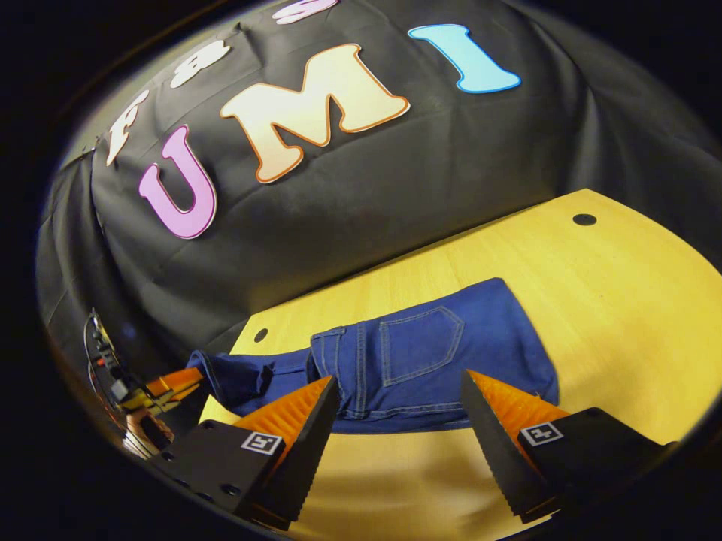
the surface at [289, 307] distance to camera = 61.5 cm
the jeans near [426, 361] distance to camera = 27.2 cm
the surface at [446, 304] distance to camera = 33.9 cm
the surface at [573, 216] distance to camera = 36.3 cm
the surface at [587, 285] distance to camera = 23.1 cm
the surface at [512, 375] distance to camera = 19.4 cm
